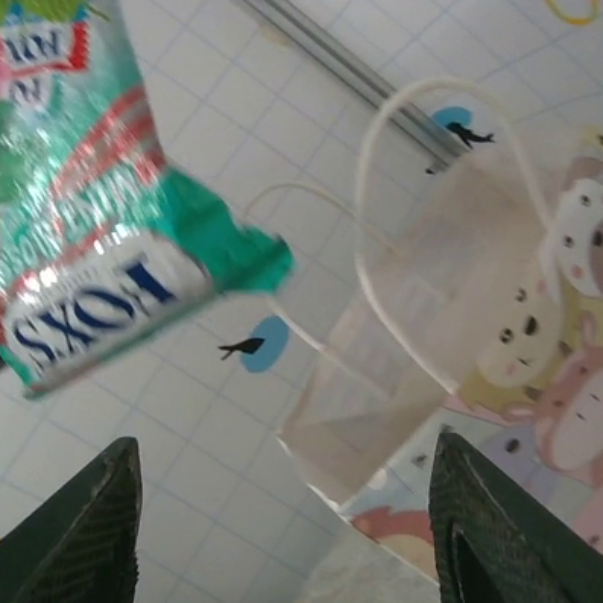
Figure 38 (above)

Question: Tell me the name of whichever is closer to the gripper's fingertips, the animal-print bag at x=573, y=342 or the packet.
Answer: packet

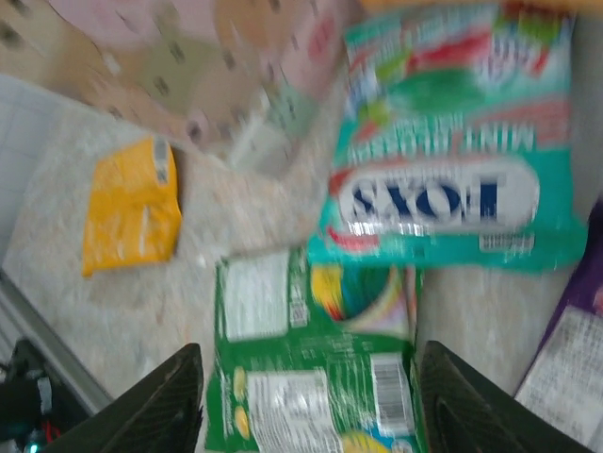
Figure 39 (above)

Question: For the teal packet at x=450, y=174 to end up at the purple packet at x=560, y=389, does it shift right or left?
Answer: right

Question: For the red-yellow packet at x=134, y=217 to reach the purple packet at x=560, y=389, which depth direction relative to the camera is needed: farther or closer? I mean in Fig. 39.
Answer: closer

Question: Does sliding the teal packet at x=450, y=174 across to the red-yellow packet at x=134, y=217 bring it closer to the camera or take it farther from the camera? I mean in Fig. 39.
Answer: farther

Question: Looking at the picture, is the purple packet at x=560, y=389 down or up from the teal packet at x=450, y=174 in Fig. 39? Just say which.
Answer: down

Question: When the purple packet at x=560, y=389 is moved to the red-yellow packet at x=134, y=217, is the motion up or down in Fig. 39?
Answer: up

